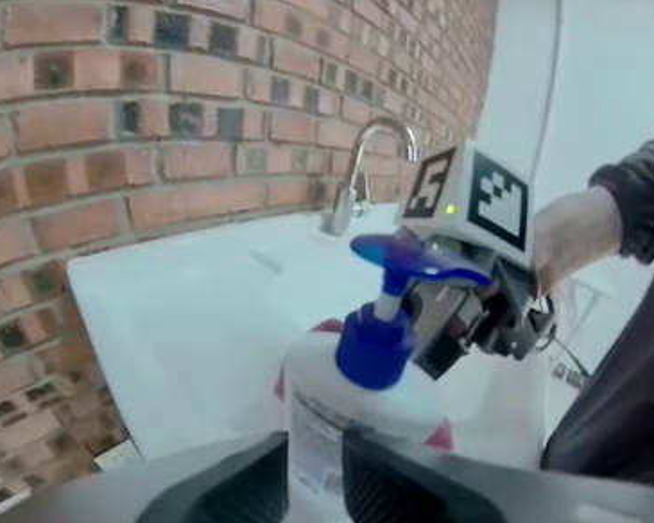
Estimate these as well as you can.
Give the depth of the spot at column 101, row 291 relative to the camera. Use mm. Roughly is fine.
=> 270 millimeters.
I need to know which is nearer the camera, the spot at column 427, row 111 or the spot at column 242, row 346.
=> The spot at column 242, row 346.
The spot at column 192, row 411 — depth (mm)? Roughly is fine.
=> 182 millimeters.
